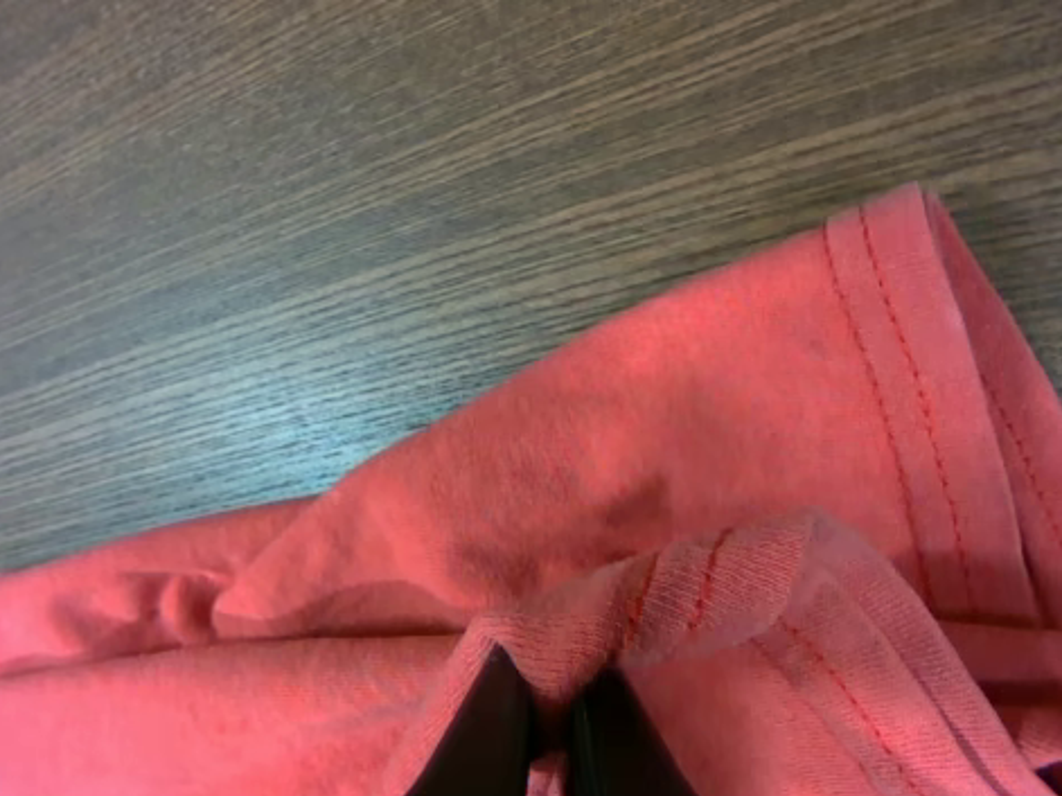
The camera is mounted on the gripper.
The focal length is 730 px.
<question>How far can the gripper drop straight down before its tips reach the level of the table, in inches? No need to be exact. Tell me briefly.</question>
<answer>I'd estimate 2 in.</answer>
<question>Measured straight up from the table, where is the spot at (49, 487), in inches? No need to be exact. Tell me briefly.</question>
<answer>Its height is 0 in.</answer>
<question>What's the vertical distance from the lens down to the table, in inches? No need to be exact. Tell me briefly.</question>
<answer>It's 5 in up.</answer>
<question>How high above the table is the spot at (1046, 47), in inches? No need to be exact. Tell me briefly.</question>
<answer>It's 0 in up.</answer>
